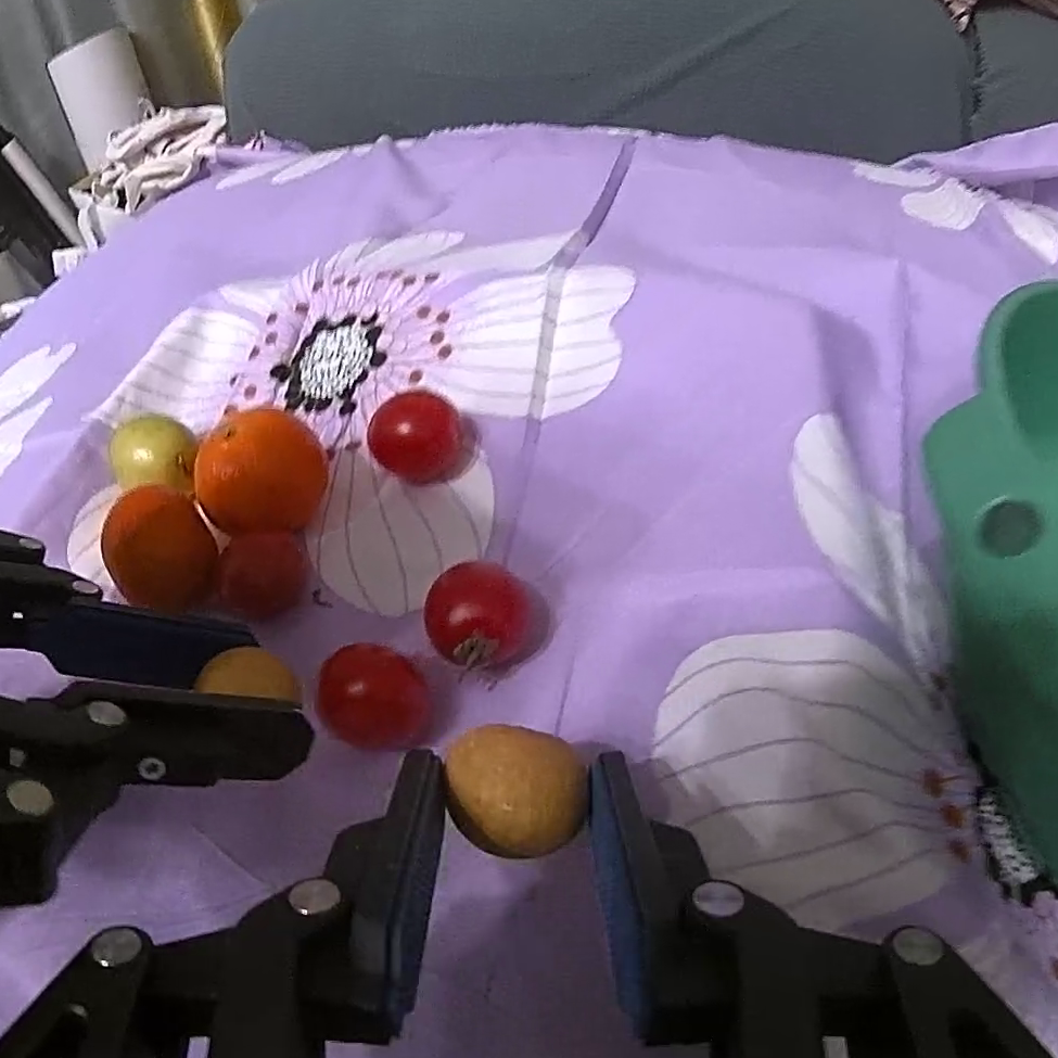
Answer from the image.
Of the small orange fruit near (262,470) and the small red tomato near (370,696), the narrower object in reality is the small red tomato.
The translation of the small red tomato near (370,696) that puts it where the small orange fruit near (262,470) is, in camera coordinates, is 0.046 meters left, 0.062 meters up and 0.045 meters forward.
